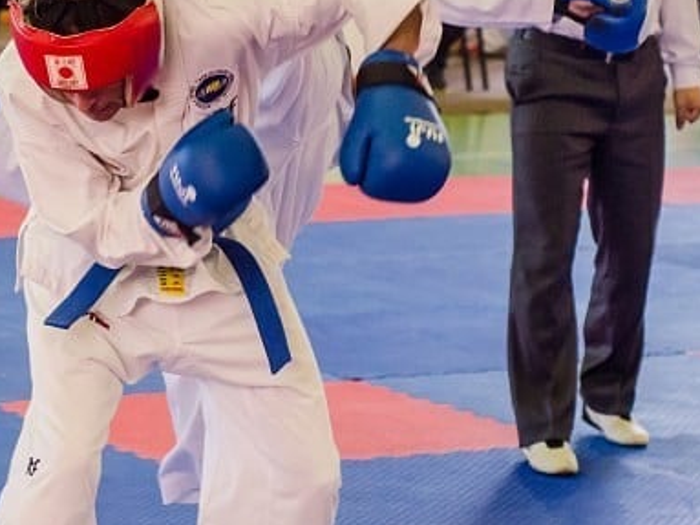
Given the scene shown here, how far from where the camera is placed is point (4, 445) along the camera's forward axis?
607 cm

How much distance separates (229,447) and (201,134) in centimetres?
62

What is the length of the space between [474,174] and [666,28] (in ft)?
17.1

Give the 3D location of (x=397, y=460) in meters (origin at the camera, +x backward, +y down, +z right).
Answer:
(-6.04, 0.51, 0.12)

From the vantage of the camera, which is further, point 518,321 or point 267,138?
point 518,321

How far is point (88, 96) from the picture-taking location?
3852 millimetres

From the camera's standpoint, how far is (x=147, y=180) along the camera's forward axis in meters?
4.00

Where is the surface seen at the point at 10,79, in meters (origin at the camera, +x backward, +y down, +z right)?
(-4.03, -0.32, -0.59)

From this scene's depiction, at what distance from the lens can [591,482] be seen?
587cm

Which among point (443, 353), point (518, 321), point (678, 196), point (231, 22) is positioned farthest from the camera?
point (678, 196)

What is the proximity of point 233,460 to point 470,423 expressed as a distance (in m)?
2.51

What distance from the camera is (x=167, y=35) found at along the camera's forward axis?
3992mm

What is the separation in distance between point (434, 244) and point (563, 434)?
11.2 ft

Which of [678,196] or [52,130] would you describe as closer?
[52,130]

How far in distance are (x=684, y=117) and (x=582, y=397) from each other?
86cm

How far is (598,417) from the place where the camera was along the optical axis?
20.7ft

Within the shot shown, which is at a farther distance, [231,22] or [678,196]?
[678,196]

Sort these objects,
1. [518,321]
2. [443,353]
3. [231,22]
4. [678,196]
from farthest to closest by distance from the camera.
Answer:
[678,196] → [443,353] → [518,321] → [231,22]

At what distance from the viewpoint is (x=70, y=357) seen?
399cm

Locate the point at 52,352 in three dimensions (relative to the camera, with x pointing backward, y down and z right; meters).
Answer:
(-4.01, 0.15, -0.51)

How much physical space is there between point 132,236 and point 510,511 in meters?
1.96

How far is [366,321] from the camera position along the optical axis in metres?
7.84

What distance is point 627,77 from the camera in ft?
19.4
